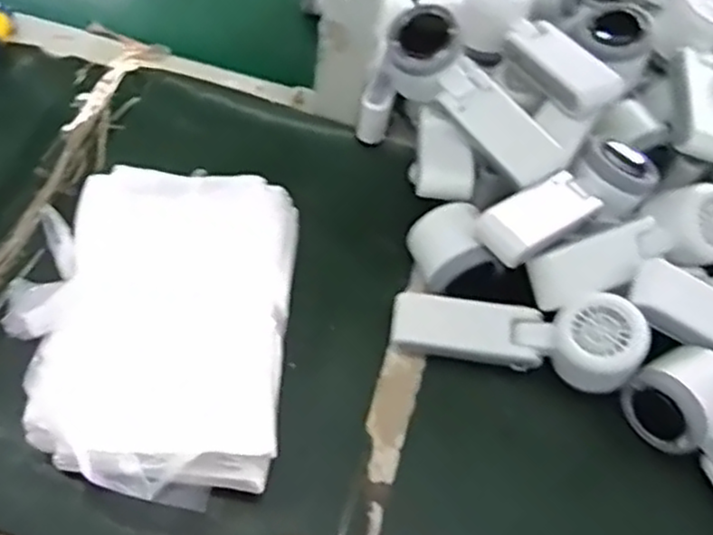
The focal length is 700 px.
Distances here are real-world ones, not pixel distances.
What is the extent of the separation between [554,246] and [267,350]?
0.704 ft

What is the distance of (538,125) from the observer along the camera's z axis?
56.3 cm

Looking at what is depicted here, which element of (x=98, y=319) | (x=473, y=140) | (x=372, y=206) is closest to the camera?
(x=98, y=319)

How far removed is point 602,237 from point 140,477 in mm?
353

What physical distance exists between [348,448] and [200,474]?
0.110 m

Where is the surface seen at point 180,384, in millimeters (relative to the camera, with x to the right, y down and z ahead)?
(-114, 75, 438)

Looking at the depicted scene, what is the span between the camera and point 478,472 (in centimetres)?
64.4

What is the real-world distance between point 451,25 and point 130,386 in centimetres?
36.1

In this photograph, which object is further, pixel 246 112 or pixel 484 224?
pixel 246 112

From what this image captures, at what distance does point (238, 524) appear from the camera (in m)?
0.431

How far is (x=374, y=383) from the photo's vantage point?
1.656 feet

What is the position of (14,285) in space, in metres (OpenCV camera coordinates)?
(-0.256, 0.013, 0.498)

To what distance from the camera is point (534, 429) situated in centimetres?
62.6

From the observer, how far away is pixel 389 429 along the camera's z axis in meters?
0.486

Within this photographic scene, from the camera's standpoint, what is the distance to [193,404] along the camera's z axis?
0.431 meters

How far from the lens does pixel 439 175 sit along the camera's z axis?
0.542 m

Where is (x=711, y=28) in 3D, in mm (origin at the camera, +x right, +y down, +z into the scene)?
(288, -194, 628)

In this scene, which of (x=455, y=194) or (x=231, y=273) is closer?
(x=231, y=273)

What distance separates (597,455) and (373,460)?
23.0 cm

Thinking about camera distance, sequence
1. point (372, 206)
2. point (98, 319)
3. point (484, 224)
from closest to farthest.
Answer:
point (98, 319) < point (484, 224) < point (372, 206)

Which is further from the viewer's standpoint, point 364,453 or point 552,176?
point 552,176

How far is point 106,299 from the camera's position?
0.456m

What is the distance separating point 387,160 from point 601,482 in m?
0.320
